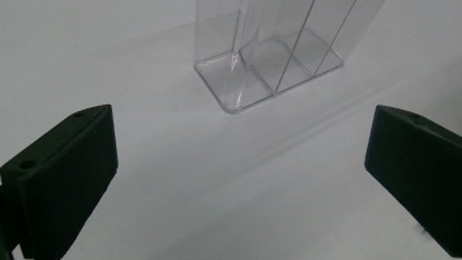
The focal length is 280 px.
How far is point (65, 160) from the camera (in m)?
0.068
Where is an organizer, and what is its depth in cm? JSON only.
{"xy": [285, 13], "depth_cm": 14.8}
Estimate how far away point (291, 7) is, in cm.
14.8
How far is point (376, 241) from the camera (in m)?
0.167
